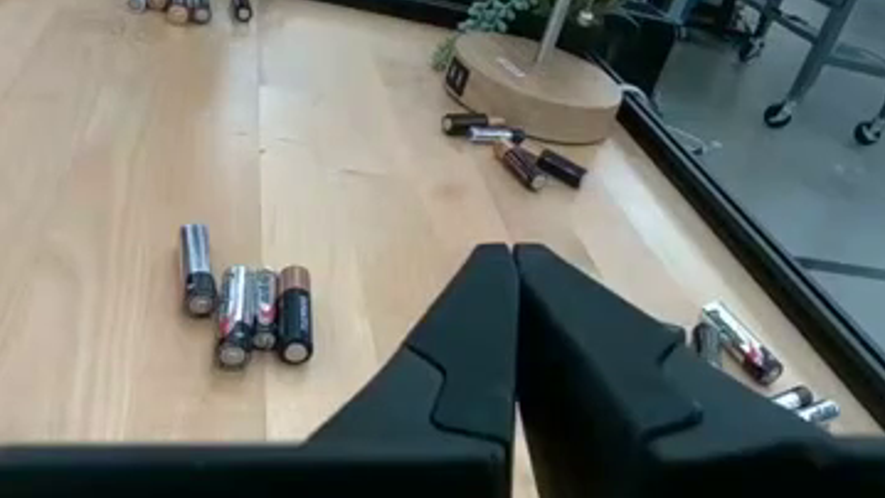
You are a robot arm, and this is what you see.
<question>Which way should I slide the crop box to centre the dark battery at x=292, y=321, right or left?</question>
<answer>Left.</answer>
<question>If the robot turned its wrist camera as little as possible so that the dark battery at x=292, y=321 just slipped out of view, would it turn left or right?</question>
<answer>Right.</answer>
